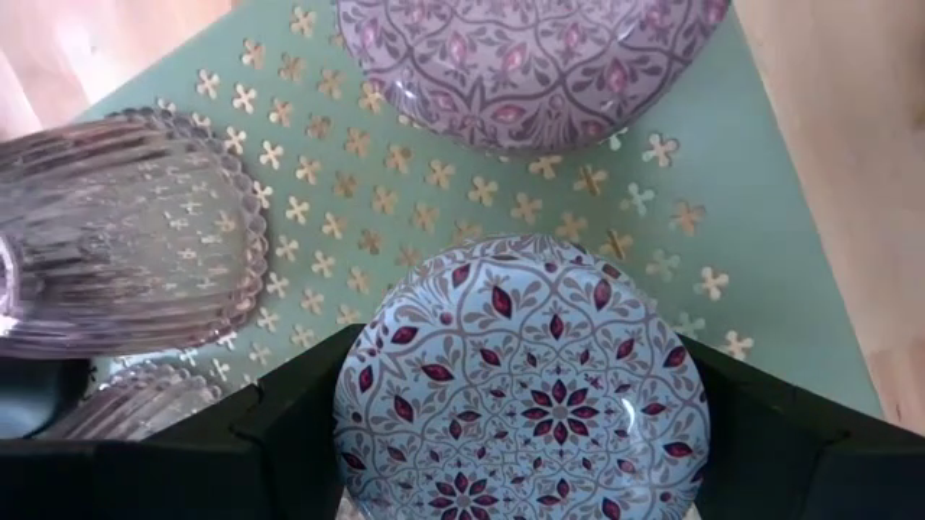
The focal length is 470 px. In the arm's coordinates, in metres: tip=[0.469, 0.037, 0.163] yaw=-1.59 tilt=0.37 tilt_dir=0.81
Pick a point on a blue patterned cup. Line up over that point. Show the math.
Blue patterned cup: at (523, 389)
Where the gripper would land: (509, 346)
Gap right in the picture ≈ 0.009 m
Gap up in the picture ≈ 0.003 m
Picture right, in the arm's axes = (cos(yaw), sin(yaw)) = (cos(-1.59), sin(-1.59)) = (-0.019, -1.000)
Picture up, in the arm's axes = (-sin(yaw), cos(yaw)) = (1.000, -0.019)
Move = gap right × picture right + gap up × picture up = 0.009 × (-0.019, -1.000) + 0.003 × (1.000, -0.019) = (0.003, -0.009) m
Goal = tip + move = (0.469, 0.037) + (0.003, -0.009) = (0.472, 0.028) m
Length of the move = √(0.003² + (-0.009)²) = 0.009 m
Already lined up (within 0.02 m)? 0.009 < 0.02, so yes
